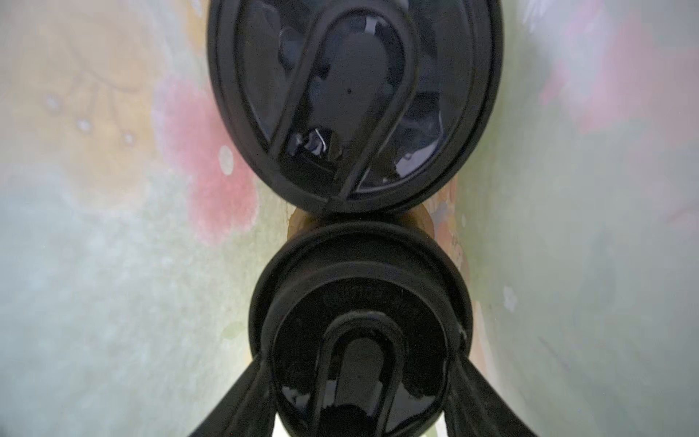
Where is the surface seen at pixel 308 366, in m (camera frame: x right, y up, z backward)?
(-0.019, -0.051, -0.089)

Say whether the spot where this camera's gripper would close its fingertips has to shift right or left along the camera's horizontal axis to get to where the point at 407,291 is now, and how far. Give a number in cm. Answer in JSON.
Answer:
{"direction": "right", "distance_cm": 1.7}

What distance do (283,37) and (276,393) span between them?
0.323 ft

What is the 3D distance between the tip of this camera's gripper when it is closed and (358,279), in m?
0.032

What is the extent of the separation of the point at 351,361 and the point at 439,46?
9.8 centimetres

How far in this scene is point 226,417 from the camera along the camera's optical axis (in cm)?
6.0

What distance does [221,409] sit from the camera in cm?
6.2

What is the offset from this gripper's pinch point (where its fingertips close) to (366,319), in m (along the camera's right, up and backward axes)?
(0.003, 0.017, 0.011)

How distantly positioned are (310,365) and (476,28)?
0.367ft

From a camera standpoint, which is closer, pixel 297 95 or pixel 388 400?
pixel 297 95

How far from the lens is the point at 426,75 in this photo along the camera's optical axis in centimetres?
7.2

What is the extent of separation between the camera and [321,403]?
0.287ft

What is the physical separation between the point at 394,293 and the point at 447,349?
0.026 metres

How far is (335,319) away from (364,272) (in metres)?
0.019

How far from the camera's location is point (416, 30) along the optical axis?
0.208 feet

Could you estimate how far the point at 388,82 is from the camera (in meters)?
0.067

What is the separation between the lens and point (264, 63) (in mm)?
70

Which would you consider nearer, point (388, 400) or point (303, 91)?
point (303, 91)

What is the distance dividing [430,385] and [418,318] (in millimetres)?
25

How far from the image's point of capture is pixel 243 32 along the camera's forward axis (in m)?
0.067

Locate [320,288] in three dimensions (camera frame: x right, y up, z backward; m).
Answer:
(-0.013, -0.023, -0.084)

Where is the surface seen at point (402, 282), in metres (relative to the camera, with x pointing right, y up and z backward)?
(0.014, -0.021, -0.080)

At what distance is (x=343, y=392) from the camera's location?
8.8 centimetres
